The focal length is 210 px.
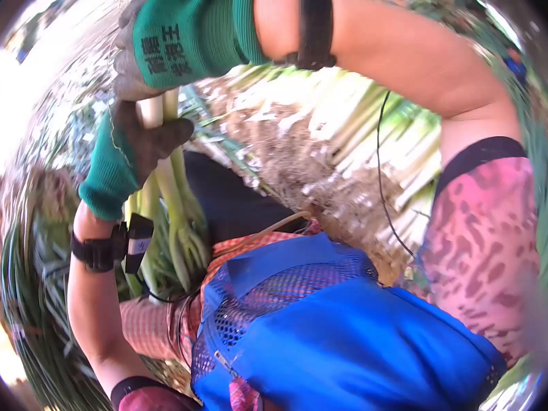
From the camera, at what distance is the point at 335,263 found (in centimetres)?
24.9

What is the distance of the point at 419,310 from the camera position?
115 mm

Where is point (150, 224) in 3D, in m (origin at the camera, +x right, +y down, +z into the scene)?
(-0.138, 0.020, 0.205)

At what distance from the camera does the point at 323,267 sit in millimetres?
242

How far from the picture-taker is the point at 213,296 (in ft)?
0.990

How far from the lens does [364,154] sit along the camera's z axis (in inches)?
24.76

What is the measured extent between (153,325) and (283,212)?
1.356 feet

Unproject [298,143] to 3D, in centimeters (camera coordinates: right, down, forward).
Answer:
(7.7, -19.9, 64.8)

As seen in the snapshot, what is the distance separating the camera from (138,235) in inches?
7.57

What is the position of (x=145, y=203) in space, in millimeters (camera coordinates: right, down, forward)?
(-172, -4, 245)

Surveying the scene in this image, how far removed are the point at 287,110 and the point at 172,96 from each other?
53.1 cm

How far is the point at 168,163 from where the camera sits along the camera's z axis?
8.73 inches

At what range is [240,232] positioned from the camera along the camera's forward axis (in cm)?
43.9

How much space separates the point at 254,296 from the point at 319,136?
1.754ft

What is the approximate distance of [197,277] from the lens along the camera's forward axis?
47.4 cm

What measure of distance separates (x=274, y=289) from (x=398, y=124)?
0.646 m
